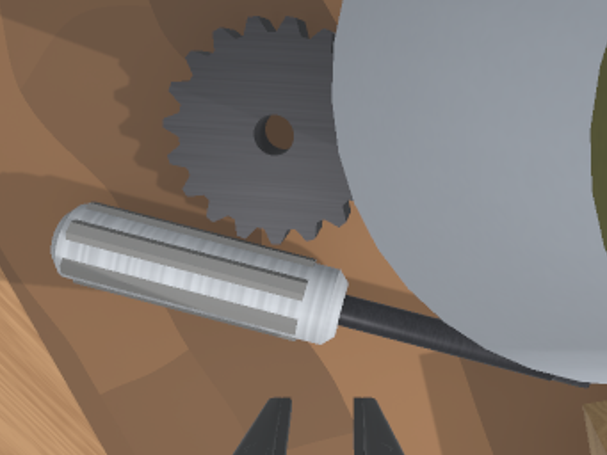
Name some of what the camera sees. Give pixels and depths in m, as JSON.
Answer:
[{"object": "screwdriver", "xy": [241, 283], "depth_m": 0.156}, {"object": "gear", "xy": [241, 141], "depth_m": 0.155}]

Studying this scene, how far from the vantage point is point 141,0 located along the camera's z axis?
0.163 meters

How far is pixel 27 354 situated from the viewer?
7.84 inches

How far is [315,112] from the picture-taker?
149 mm

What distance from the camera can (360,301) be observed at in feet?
0.527

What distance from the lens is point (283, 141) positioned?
0.166 m

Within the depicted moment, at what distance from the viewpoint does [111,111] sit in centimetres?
17.2

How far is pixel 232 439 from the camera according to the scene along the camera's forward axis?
0.194 meters
